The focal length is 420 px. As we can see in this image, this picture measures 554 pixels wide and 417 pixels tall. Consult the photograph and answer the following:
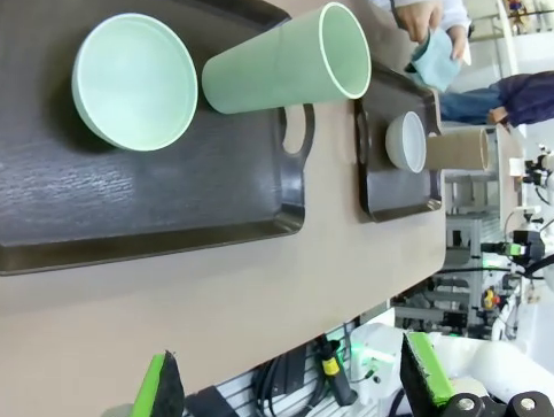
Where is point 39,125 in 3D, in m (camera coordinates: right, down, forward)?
(-0.199, -0.069, 0.306)

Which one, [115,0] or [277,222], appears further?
[277,222]

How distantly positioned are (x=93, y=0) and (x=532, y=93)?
2204 mm

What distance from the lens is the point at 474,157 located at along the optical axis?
2.530 feet

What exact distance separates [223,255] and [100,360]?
0.214 metres

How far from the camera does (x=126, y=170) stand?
0.389 m

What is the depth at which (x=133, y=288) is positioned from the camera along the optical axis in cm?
40.4

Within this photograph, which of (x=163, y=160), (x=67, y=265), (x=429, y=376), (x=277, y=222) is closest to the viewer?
(x=429, y=376)

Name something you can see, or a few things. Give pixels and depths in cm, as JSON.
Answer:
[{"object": "green bowl", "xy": [133, 80], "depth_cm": 36.3}]

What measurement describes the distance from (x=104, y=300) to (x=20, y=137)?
0.173 metres

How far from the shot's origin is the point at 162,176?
0.430 m

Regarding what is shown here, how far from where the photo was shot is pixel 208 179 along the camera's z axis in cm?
49.3

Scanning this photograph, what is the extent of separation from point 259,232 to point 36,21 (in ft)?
1.229

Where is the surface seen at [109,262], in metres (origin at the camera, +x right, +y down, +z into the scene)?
(-0.153, 0.050, 0.358)

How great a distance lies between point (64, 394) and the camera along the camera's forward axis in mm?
326

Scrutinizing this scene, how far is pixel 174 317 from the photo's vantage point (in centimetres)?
45.5

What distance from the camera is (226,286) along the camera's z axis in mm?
533

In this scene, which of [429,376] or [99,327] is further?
[99,327]
